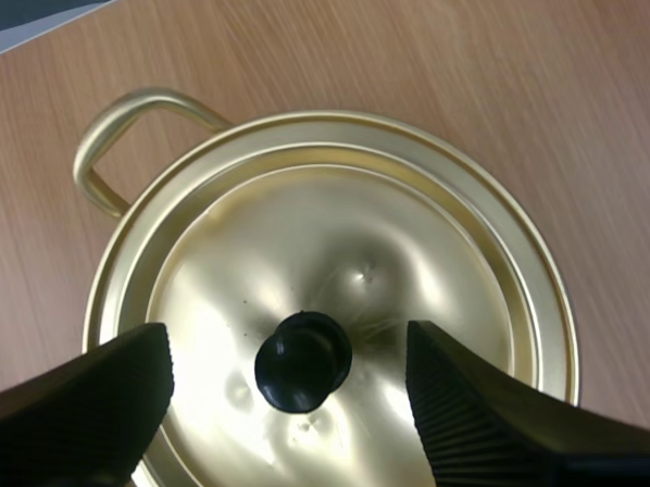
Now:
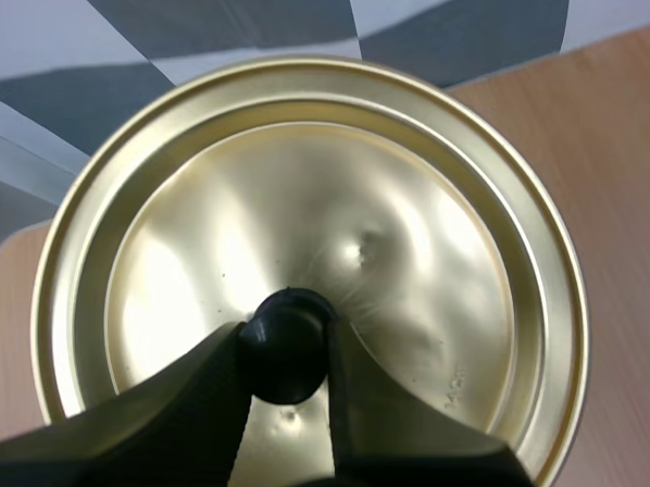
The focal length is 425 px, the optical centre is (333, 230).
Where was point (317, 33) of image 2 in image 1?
out of view
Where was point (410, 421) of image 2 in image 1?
on the gripper
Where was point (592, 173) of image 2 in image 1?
[614, 31]
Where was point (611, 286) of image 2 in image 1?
[635, 180]
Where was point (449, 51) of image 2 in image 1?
out of view
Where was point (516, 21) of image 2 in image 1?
out of view
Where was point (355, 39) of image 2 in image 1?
out of view
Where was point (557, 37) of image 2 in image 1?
out of view
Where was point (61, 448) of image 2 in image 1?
on the gripper
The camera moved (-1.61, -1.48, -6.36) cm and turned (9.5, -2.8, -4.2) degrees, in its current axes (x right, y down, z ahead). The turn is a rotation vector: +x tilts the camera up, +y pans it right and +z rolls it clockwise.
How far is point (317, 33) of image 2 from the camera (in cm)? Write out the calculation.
Same point in image 1: out of view, so can't triangulate
Estimated depth ≈ 30.4 cm
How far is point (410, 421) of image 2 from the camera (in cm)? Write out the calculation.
Same point in image 1: it moves with the camera, so can't triangulate
Estimated depth ≈ 6.4 cm
